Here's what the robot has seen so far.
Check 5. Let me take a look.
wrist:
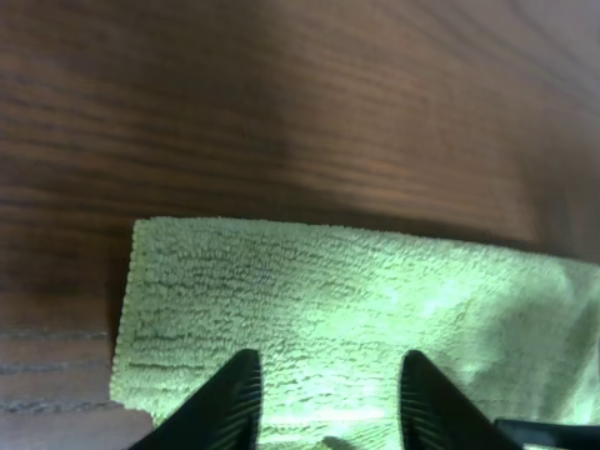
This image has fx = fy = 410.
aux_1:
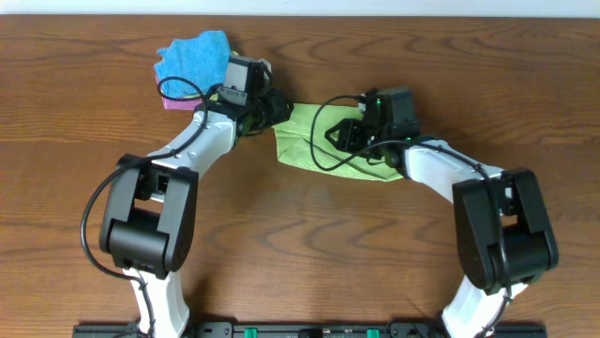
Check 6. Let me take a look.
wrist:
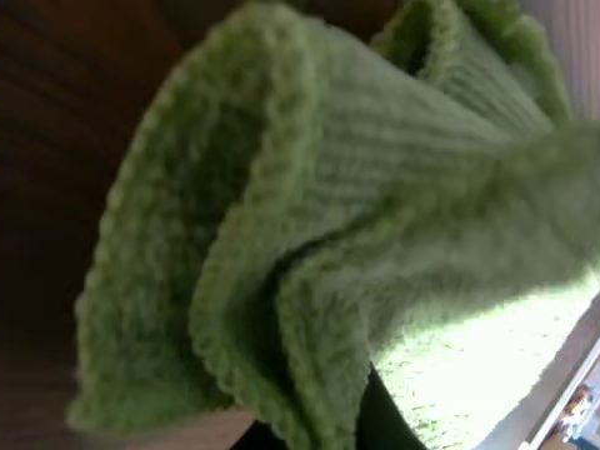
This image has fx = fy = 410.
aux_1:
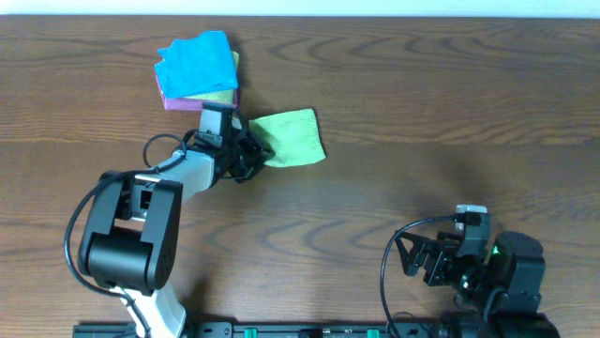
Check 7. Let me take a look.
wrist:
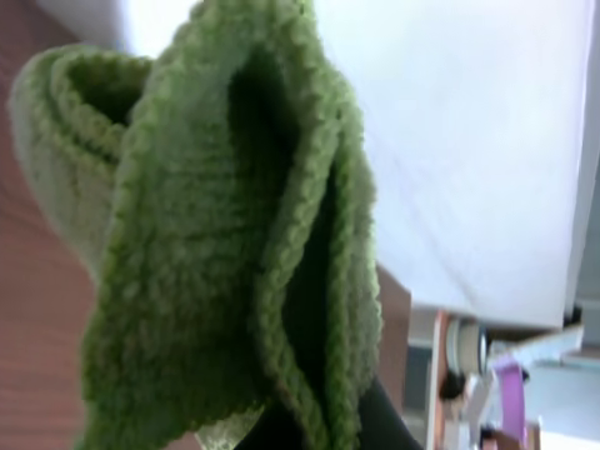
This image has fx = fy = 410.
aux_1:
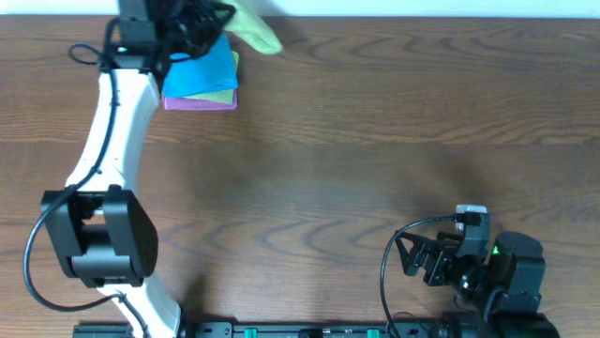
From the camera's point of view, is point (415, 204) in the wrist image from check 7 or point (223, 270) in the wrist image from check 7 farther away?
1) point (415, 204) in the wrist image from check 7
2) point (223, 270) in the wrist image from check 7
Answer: 1)
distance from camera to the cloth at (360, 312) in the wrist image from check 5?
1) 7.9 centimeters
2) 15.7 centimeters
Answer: 2)
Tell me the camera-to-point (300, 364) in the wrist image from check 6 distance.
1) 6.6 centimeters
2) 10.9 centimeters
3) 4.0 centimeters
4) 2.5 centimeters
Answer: 1)
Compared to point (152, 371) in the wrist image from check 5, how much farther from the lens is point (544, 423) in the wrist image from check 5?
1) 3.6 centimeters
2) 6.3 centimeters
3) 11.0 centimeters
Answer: 2)
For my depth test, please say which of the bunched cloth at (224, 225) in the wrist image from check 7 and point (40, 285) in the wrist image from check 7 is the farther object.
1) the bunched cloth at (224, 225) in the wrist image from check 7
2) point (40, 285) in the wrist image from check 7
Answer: 2)
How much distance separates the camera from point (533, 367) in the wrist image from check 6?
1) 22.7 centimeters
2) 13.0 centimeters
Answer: 2)
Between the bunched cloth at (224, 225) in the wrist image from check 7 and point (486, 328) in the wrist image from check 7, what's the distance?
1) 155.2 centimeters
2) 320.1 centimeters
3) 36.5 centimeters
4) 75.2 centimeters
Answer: 1)
